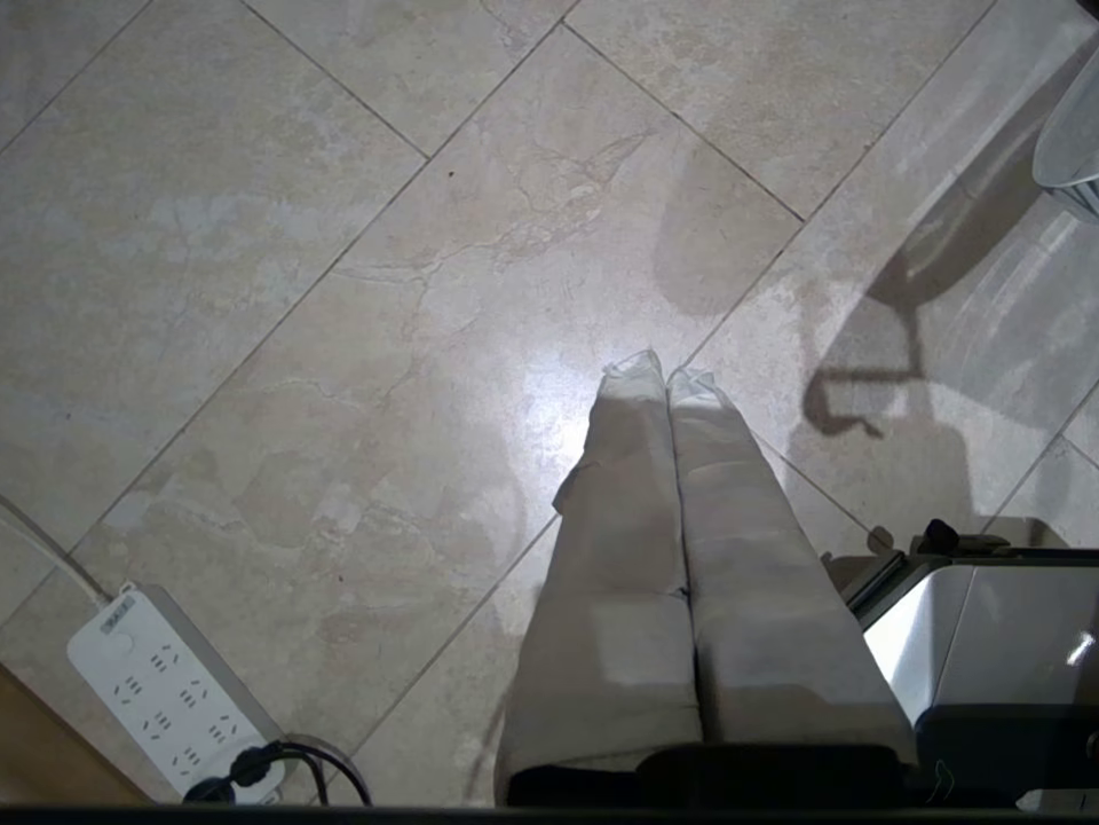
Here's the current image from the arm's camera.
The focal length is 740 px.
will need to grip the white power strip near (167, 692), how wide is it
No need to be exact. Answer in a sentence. The real width of the white power strip near (167, 692) is roughly 11 cm.
